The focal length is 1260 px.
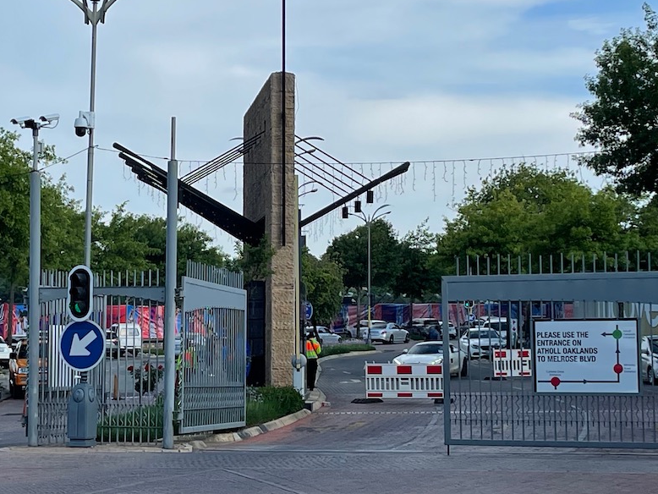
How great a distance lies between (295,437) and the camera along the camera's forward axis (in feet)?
78.8

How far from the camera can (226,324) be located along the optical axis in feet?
76.5

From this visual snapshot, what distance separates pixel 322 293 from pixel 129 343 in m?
54.7

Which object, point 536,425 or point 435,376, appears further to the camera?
point 435,376

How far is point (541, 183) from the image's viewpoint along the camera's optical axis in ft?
246

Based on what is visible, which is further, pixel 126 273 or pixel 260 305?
pixel 260 305

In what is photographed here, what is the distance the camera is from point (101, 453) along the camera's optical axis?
20350 mm

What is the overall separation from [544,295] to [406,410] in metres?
11.6

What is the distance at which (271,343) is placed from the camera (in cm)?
3320

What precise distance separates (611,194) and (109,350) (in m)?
39.3

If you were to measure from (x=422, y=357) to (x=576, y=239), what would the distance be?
69.8ft

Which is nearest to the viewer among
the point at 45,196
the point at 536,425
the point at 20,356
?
the point at 536,425

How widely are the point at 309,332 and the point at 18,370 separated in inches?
484

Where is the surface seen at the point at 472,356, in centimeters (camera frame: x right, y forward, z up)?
(272, 2421, -209)

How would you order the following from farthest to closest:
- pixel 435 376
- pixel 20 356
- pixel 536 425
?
pixel 20 356 > pixel 435 376 > pixel 536 425

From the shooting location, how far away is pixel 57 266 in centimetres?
5845

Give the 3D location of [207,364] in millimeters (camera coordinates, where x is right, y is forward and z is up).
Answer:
(-2180, 22550, -2102)

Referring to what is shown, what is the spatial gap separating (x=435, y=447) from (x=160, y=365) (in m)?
4.92

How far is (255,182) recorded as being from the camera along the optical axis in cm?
3669

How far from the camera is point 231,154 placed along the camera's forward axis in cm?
3720

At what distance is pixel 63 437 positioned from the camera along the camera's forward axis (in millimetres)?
21898

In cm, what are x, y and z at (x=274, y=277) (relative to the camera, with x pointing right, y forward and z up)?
(-146, 3358, -82)
